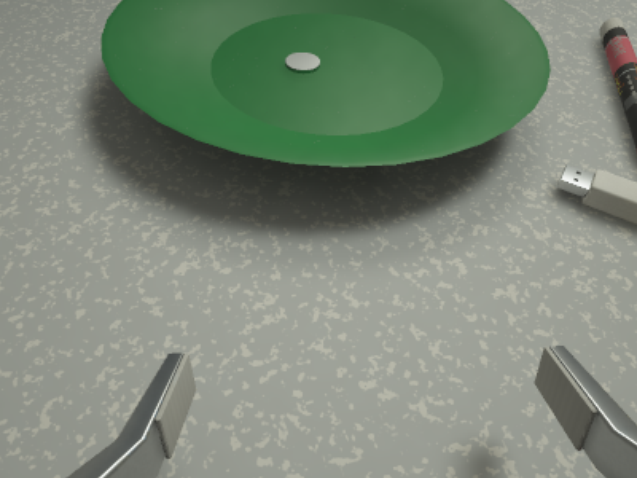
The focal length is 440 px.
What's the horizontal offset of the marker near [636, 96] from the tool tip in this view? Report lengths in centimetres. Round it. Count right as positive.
+15
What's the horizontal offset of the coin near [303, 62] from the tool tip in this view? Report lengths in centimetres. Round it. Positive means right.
-2
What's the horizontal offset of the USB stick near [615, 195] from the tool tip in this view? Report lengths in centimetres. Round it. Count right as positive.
+11
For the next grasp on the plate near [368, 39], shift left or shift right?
right
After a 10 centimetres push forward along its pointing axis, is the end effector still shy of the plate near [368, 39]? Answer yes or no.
Yes.
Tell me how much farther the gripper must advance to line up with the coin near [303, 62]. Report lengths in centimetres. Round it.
17
